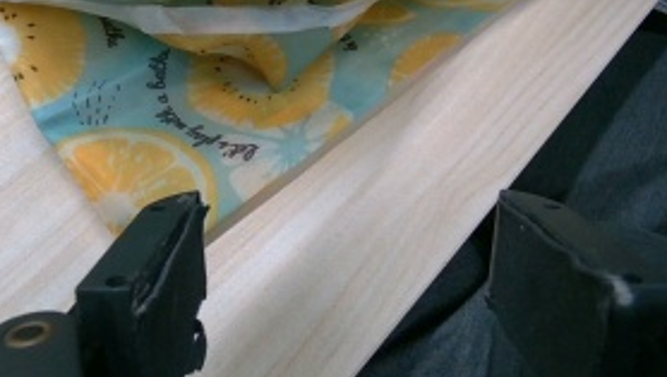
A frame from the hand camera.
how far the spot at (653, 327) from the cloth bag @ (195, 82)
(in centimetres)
Approx. 13.7 cm.
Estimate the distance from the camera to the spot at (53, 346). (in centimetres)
Approx. 6.4 cm.
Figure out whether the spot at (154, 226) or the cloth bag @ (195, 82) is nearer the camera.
The spot at (154, 226).
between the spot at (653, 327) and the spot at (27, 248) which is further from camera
The spot at (27, 248).
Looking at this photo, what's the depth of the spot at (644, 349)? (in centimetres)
Approx. 6.9 cm.
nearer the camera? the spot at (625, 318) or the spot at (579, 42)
The spot at (625, 318).
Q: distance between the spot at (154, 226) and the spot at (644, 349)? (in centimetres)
Approx. 7.4 cm.
